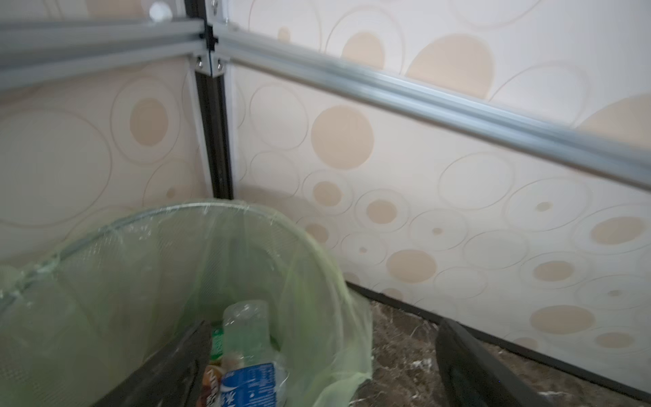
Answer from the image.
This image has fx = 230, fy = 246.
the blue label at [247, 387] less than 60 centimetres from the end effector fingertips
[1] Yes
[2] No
1
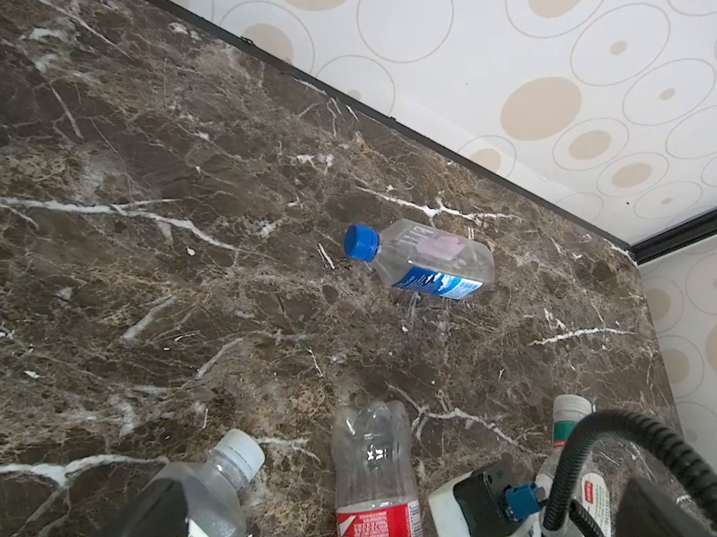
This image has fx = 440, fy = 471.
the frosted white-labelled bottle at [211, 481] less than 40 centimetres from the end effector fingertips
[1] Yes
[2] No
1
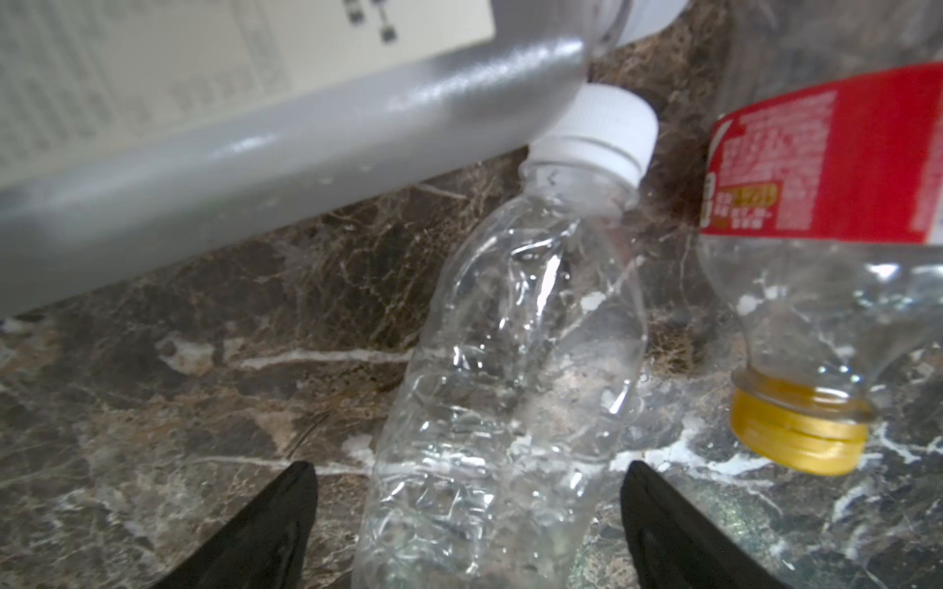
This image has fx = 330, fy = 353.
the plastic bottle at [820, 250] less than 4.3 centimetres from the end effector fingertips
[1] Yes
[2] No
2
